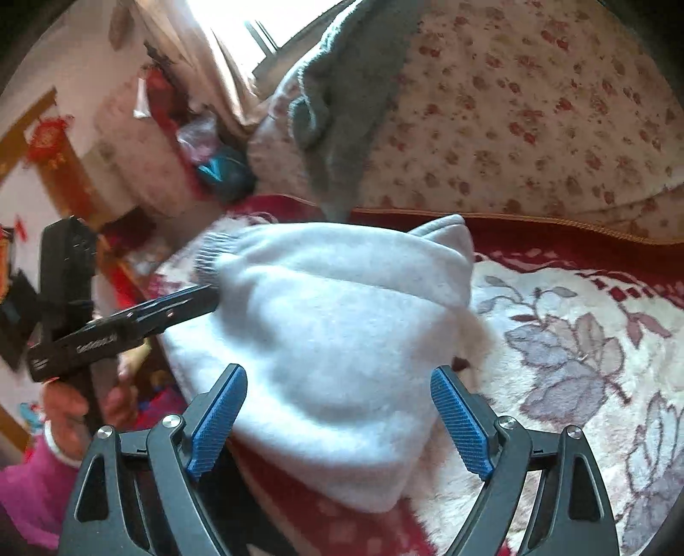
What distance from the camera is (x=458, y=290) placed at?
7.32 inches

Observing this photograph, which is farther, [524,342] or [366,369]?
[524,342]

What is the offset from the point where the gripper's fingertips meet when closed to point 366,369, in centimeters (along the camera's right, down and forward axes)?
(1.6, 0.8, 2.2)

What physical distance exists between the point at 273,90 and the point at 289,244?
109.8 centimetres

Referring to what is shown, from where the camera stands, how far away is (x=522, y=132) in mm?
278

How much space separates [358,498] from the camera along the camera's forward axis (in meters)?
0.12

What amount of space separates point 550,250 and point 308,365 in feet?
1.16

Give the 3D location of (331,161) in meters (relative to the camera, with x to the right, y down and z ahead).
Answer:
(-0.015, -0.292, 0.528)

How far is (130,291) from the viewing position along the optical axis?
1220 mm

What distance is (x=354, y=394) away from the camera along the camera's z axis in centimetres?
14.5

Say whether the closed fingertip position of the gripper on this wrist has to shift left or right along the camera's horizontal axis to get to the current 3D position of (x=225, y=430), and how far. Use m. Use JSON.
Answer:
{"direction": "left", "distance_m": 0.044}

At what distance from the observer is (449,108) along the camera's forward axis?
1.156 ft

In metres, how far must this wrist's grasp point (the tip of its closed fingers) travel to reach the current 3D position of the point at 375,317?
0.05

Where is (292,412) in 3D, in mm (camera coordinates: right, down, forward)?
(-29, 74, 151)

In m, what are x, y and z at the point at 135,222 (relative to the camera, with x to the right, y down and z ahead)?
(-1.218, -0.434, 1.190)

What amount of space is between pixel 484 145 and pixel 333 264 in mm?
361

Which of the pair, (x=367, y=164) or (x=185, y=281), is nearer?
(x=367, y=164)

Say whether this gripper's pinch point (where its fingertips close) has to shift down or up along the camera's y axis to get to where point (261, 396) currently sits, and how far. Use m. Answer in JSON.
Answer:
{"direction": "down", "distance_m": 0.032}

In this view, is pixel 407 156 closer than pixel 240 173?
Yes

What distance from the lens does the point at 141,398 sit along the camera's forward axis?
618 millimetres

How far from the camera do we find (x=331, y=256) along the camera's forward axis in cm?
20.0

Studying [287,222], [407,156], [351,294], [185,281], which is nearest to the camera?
[351,294]

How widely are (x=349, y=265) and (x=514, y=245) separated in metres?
0.29

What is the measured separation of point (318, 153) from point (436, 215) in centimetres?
34.3

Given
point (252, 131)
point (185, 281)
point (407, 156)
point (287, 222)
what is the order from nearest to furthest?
point (407, 156)
point (185, 281)
point (287, 222)
point (252, 131)

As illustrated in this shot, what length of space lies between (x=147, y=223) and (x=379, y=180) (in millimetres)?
1434

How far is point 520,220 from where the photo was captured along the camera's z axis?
1.071 ft
